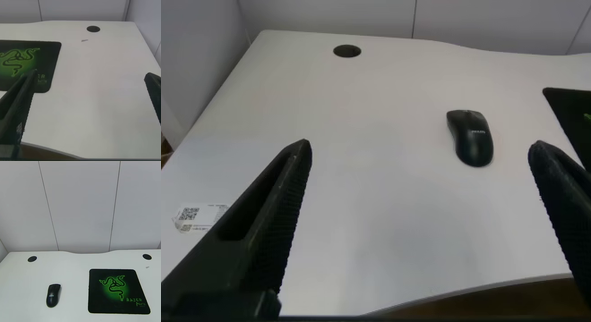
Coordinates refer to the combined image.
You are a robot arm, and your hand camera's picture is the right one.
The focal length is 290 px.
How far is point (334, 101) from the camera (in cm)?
49.1
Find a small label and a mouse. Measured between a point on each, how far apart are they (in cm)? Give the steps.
Small label: pixel (196, 216), depth ≈ 32.2 cm
Mouse: pixel (471, 135), depth ≈ 41.1 cm
Offset across the image ≈ 34.5 cm
Depth offset = 41.1 − 32.2 = 8.9 cm
Straight-line distance = √(offset across the image² + depth offset²) = √(34.5² + 8.9²) = 35.6 cm
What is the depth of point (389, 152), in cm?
41.8
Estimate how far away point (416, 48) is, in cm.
65.7
